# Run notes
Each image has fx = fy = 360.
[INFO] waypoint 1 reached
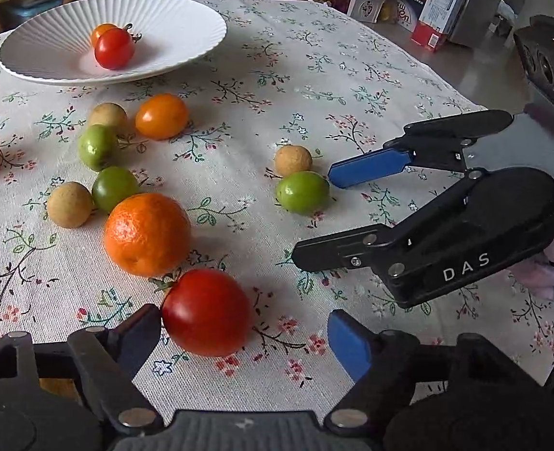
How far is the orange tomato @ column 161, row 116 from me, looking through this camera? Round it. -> Roughly 22 centimetres
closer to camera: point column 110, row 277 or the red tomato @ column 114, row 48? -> Point column 110, row 277
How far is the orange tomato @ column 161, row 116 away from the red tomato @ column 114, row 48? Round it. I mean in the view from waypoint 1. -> Roughly 10 centimetres
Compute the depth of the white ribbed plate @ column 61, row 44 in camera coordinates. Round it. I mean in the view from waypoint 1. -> Roughly 27 centimetres
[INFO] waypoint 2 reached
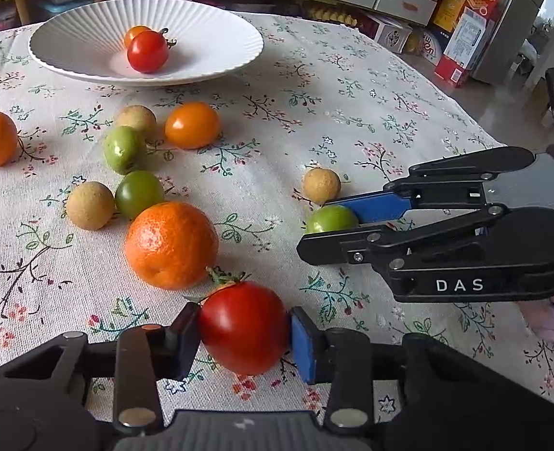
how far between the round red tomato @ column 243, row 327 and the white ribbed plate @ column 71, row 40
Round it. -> Roughly 30 centimetres
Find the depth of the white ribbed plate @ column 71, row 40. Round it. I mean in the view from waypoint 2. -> Roughly 26 centimetres
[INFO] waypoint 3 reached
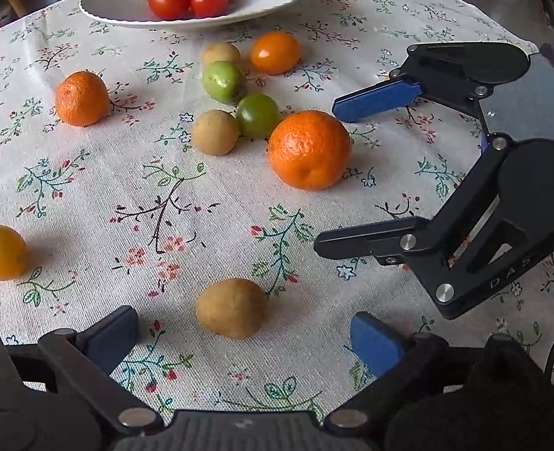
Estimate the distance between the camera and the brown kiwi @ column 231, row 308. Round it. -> Roughly 13 centimetres
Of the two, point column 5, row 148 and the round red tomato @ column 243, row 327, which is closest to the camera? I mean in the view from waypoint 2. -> The round red tomato @ column 243, row 327
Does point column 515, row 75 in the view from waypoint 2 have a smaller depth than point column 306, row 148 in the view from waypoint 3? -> No
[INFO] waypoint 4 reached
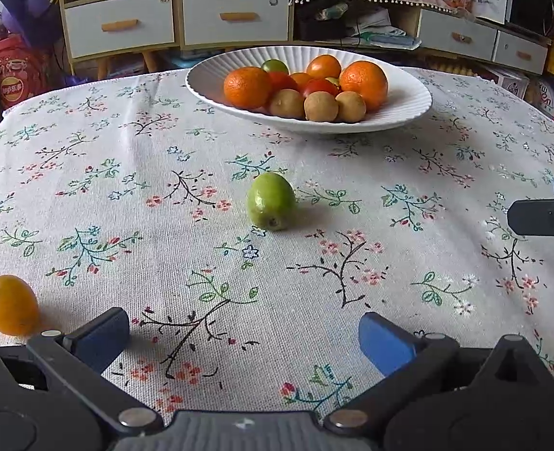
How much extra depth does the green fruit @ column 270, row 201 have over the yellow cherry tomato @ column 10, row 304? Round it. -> Roughly 6 centimetres
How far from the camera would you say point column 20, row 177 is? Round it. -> Roughly 23 centimetres
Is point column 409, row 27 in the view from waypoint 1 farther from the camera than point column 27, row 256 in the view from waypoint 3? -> Yes
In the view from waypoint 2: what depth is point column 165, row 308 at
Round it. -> Roughly 16 centimetres
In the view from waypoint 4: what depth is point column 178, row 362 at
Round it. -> Roughly 13 centimetres
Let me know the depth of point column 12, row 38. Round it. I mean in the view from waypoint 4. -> Roughly 85 centimetres
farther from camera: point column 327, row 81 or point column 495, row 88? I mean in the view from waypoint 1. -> Point column 495, row 88
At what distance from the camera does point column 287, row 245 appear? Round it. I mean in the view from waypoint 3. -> Roughly 17 centimetres
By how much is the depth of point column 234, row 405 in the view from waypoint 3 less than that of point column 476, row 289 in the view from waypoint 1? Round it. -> 9 centimetres
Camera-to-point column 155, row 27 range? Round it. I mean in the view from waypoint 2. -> Roughly 32 centimetres
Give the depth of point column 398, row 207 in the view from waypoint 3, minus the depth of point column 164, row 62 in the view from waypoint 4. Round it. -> -96 centimetres
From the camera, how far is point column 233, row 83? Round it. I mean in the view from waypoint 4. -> Roughly 25 centimetres
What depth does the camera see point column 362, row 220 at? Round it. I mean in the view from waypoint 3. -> Roughly 18 centimetres
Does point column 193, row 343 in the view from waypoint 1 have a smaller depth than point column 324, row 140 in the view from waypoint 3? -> Yes
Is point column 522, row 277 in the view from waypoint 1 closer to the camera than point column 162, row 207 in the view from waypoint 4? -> Yes
